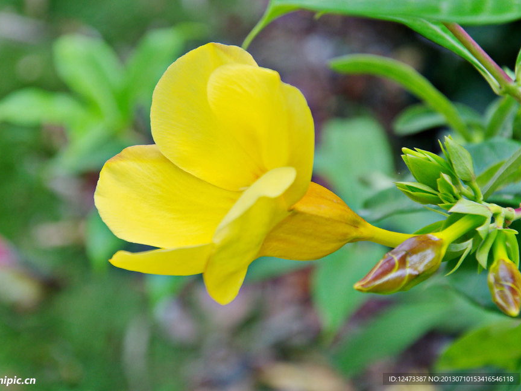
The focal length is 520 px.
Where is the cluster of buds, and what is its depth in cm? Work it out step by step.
Pixel: (441, 176)
Edge pixels: (395, 183), (476, 179)
Size in pixels = √((476 − 395)² + (183 − 179)²) = 81 px
True size ≈ 2.3 cm
Distance from the camera = focal length × true size ÷ size in pixels = 520 × 2.3 ÷ 81 = 14.8 cm
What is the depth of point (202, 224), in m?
0.147
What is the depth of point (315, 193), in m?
0.146
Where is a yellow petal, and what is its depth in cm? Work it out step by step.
Pixel: (199, 120)
Edge pixels: (184, 55), (221, 186)
Size in pixels = √((221 − 184)² + (186 − 55)²) = 136 px
True size ≈ 3.8 cm
Distance from the camera = focal length × true size ÷ size in pixels = 520 × 3.8 ÷ 136 = 14.5 cm
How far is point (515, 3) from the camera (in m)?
0.139
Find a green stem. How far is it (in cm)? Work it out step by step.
Pixel: (459, 228)
Edge pixels: (440, 238), (483, 216)
Size in pixels = √((483 − 440)² + (238 − 216)²) = 48 px
True size ≈ 1.3 cm
Distance from the camera = focal length × true size ÷ size in pixels = 520 × 1.3 ÷ 48 = 14.1 cm
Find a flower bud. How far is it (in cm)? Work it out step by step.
Pixel: (404, 265)
Edge pixels: (360, 291), (443, 242)
Size in pixels = √((443 − 360)² + (291 − 242)²) = 96 px
True size ≈ 2.3 cm
Distance from the camera = focal length × true size ÷ size in pixels = 520 × 2.3 ÷ 96 = 12.5 cm
